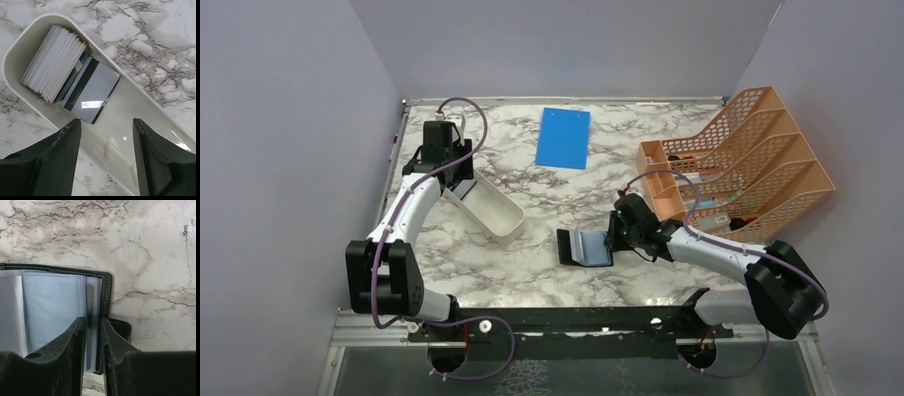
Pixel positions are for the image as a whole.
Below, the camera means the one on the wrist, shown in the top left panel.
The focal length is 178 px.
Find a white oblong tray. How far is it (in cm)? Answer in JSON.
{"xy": [133, 102], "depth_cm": 27.7}
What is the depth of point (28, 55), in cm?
21.7
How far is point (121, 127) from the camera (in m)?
0.280
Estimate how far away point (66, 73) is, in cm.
21.5
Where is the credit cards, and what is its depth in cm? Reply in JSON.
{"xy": [56, 61], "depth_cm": 21.4}
